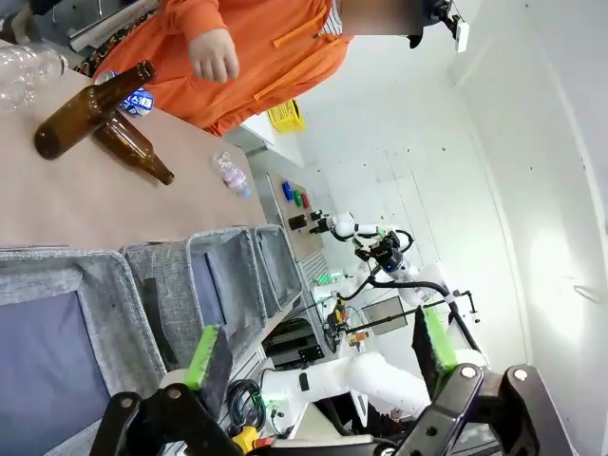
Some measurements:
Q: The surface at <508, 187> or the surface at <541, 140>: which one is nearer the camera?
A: surface at <541, 140>
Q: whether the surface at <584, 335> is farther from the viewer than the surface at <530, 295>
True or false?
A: false
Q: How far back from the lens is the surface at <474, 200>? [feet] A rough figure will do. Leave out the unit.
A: 11
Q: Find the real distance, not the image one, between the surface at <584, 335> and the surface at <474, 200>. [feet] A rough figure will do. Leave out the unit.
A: 6
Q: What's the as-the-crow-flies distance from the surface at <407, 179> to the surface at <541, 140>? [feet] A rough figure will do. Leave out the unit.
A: 5
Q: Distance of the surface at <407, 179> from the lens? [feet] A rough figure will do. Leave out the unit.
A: 11
